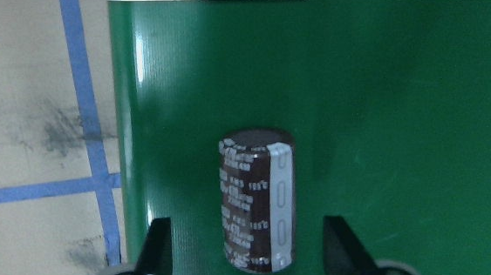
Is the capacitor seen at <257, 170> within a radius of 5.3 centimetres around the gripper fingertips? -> Yes.
